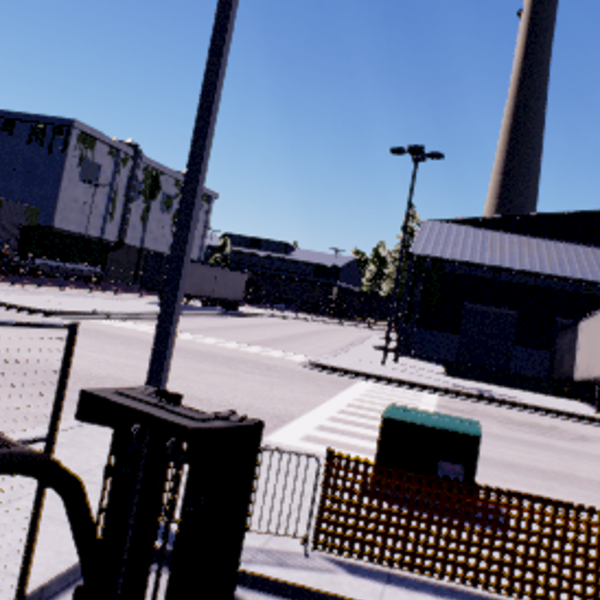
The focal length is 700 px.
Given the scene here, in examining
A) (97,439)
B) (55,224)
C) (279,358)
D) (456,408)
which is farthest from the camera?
(55,224)

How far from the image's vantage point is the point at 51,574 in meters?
5.87

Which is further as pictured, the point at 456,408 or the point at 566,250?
the point at 566,250

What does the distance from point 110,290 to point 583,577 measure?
180 ft

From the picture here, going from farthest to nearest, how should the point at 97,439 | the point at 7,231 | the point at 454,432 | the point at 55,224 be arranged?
the point at 55,224 > the point at 7,231 > the point at 97,439 > the point at 454,432

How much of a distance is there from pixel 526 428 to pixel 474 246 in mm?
16593

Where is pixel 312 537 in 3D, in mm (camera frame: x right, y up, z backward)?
(142, -2495, -7758)

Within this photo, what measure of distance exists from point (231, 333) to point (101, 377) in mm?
21468

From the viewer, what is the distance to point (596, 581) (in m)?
6.78

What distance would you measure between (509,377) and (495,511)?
3372cm

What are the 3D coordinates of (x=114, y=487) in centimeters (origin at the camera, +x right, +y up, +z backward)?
(-69, -68, -271)

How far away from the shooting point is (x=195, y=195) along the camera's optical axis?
7500 millimetres

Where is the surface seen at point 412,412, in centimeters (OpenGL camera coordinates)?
(166, -159, -1037)

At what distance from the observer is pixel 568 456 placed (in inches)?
687

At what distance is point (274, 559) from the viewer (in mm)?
6972

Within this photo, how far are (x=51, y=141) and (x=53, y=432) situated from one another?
71.3 meters

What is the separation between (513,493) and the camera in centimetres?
700

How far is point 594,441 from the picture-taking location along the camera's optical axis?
68.8 ft

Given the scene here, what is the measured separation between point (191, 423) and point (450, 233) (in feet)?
122

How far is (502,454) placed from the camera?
53.2 feet

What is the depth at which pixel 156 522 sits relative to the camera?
9.38ft

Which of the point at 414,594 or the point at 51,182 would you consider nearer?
the point at 414,594
